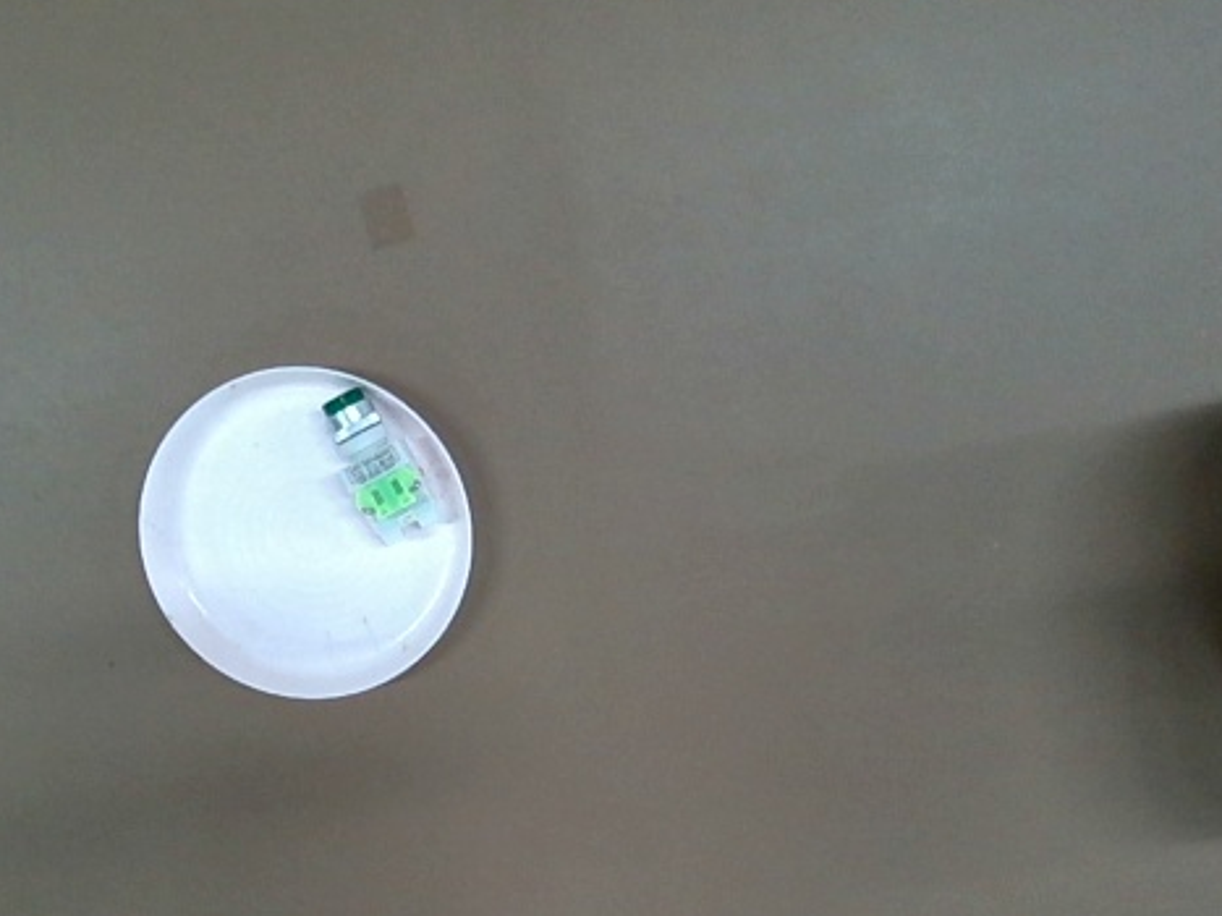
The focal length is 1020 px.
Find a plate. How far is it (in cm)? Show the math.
Pixel: (268, 574)
Edges: (139, 532), (472, 532)
Apparent span = 472 − 139 = 333 px
Actual span ≈ 18.5 cm
Depth = focal length × actual span ÷ apparent span = 1020 × 18.5 ÷ 333 = 56.7 cm
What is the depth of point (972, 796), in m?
0.595
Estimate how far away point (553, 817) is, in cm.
60.7
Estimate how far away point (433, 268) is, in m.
0.541
